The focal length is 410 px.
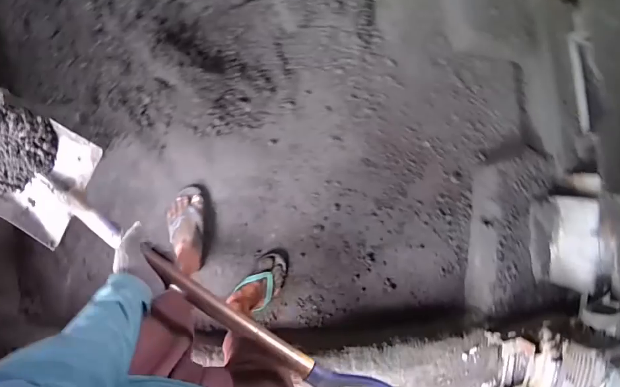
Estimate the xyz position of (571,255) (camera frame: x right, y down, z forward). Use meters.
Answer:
(0.855, 0.185, 1.103)

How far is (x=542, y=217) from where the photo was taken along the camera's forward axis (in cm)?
117.2

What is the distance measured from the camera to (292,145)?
1217mm

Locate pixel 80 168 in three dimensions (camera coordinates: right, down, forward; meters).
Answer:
(-0.419, -0.049, 0.661)

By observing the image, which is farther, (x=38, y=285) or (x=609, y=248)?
(x=38, y=285)

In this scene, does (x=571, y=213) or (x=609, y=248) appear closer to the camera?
(x=609, y=248)

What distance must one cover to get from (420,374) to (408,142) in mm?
716

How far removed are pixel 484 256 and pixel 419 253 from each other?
0.223 metres

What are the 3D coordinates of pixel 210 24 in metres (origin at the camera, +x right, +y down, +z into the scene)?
(-0.272, -0.495, 1.081)

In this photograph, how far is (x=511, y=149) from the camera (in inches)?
49.08

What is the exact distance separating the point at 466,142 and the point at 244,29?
0.795 meters

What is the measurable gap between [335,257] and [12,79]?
1117 mm

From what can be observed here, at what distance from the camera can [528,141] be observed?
1267 mm

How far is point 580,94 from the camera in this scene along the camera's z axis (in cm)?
108.5

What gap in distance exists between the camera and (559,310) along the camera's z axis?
123.5 centimetres

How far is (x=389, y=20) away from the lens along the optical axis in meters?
1.218

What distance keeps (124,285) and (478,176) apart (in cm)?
111.6

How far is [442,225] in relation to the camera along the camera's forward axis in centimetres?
128.7

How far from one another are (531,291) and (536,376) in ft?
1.020

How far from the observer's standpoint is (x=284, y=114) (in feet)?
4.010
